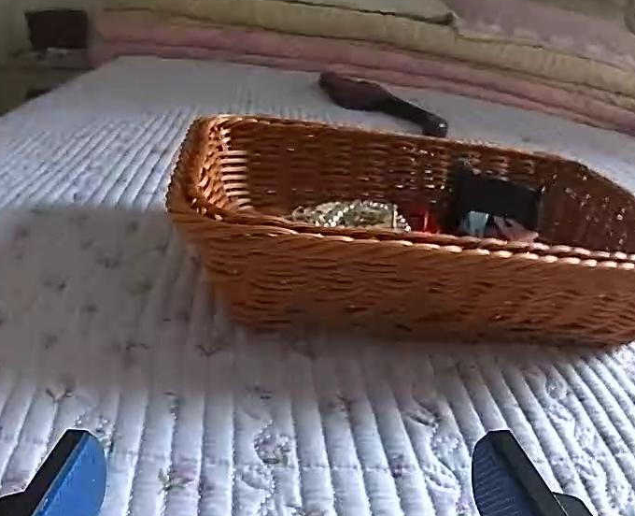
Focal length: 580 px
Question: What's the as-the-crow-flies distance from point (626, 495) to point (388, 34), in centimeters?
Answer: 111.7cm

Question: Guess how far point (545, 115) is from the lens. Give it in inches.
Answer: 46.0in

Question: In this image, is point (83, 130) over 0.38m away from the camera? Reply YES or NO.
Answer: YES

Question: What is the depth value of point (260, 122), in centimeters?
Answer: 36.7cm

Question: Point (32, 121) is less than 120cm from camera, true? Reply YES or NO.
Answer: YES

